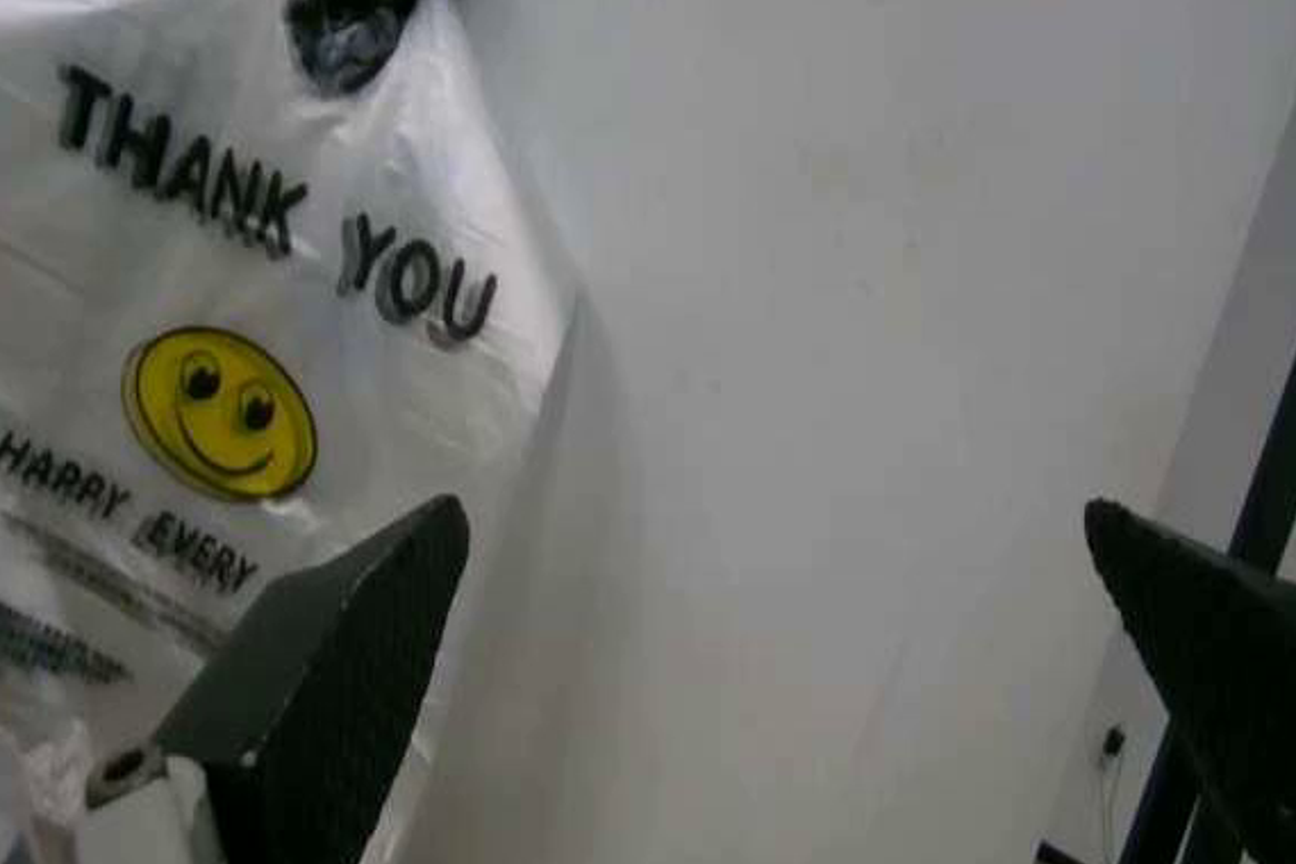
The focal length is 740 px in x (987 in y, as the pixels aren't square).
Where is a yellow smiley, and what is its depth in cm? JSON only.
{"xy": [214, 410], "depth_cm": 38.5}
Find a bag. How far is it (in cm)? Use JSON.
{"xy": [276, 310], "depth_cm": 38.3}
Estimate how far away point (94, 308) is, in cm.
38.9
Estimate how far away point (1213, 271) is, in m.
0.444
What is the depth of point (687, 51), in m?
0.422
